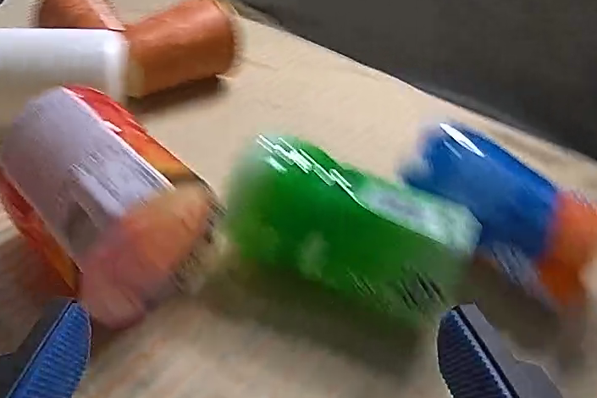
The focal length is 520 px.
grip width for the green bottle (m):
0.06
the green bottle len (m):
0.12
the white cup at pixel column 24, row 60 to the green bottle at pixel column 395, row 247 straight line (m):
0.26
farther one between the green bottle and the white cup:
white cup
